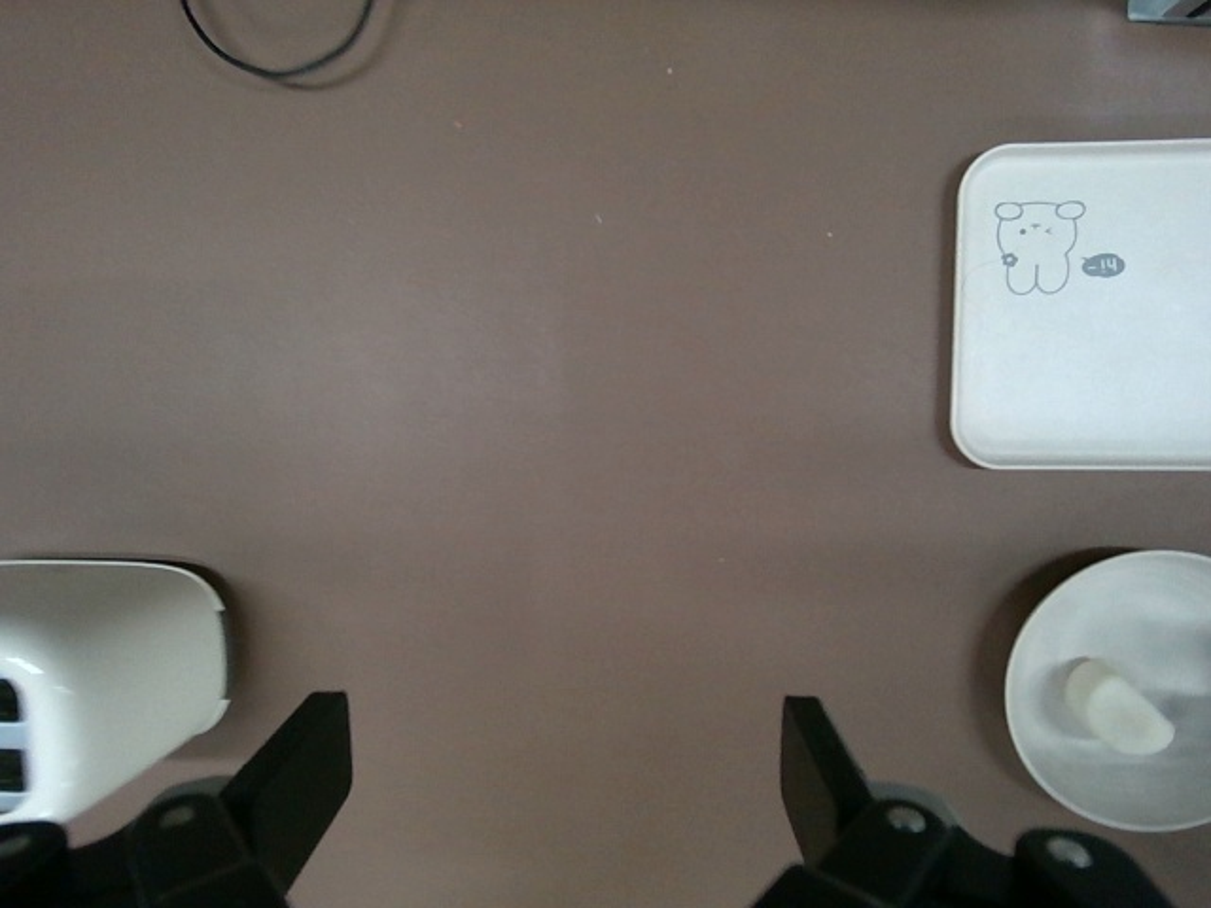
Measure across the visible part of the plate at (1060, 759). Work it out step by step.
Physical size ~ 18.8 cm
Opposite edges: (1107, 558), (1107, 825)
Size in pixels = 825 - 558 = 267 px
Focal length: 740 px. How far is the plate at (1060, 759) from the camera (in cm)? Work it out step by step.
Depth = focal length * physical size / size in pixels = 740 * 18.8 / 267 = 52.1 cm
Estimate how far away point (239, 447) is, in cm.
55.6
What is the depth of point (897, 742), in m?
0.542
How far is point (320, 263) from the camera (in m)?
0.540
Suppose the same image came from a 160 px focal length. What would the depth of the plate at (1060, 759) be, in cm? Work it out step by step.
Depth = focal length * physical size / size in pixels = 160 * 18.8 / 267 = 11.3 cm
